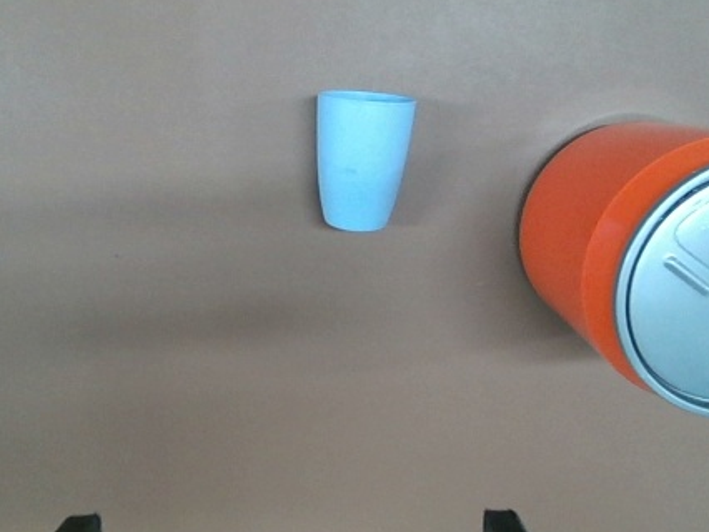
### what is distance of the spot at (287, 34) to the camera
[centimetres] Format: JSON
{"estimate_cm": 53.8}

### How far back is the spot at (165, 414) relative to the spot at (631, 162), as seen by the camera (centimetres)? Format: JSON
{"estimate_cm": 20.6}

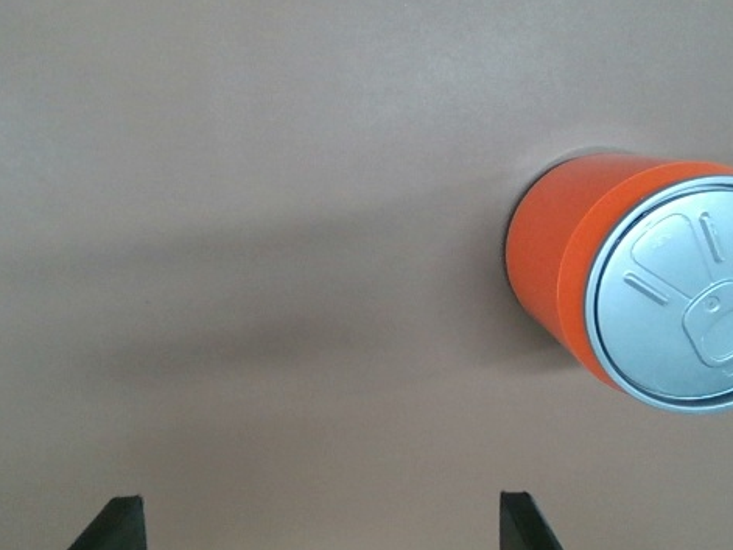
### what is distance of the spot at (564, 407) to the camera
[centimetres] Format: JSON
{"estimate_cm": 64.2}

